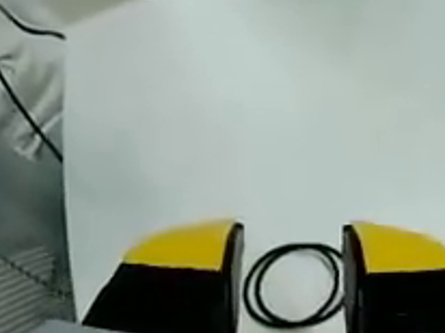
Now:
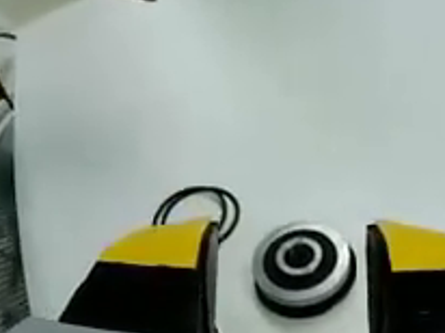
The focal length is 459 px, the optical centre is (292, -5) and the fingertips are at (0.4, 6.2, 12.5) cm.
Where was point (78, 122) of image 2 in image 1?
[128, 137]
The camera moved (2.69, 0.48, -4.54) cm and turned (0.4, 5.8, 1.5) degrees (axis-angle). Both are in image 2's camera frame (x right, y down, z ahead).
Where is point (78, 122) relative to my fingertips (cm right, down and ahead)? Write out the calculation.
In image 1: (128, 137)
Lens distortion: significant, but it mostly cancels in the depth
Without the rotation = (128, 137) rotated by (-0.4, -5.8, -1.5) degrees = (77, 152)
Parallax in y = 152 - 122 = 30 px
Pixels from centre = 152 - (-5) = 157 px
Depth = (focal length * move down - pixels from centre * move ahead) / parallax = (459 * 0.48 - 157 * (-4.54)) / 30 = (220.32 - (-712.78)) / 30 = 933.1 / 30 = 31.1 cm
Right of the camera ~ -16.2 cm
Down from the camera ~ 9.6 cm
Offset = (right, down, depth) - fingertips = (-16.2, 9.6, 31.1) - (0.4, 6.2, 12.5) = (-16.6, 3.4, 18.6) cm
Between the fingers? no
